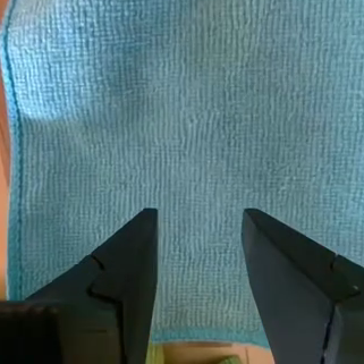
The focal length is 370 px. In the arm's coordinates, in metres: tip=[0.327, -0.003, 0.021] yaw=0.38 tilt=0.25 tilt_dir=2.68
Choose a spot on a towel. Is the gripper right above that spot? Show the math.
Towel: pixel (227, 116)
Spot straight below the gripper: (213, 200)
Gap right in the image ≈ 0.005 m
Gap up in the image ≈ 0.031 m
Image right, in the arm's axes = (cos(yaw), sin(yaw)) = (cos(0.38), sin(0.38)) = (0.929, 0.371)
Image up, in the arm's axes = (-sin(yaw), cos(yaw)) = (-0.371, 0.929)
Move = gap right · image right + gap up · image up = 0.005 · (0.929, 0.371) + 0.031 · (-0.371, 0.929) = (-0.007, 0.031) m
Target = tip + move = (0.327, -0.003) + (-0.007, 0.031) = (0.320, 0.028) m
Length of the move = √((-0.007)² + 0.031²) = 0.032 m
Lined up (within 0.02 m)? 0.032 ≥ 0.02, so no
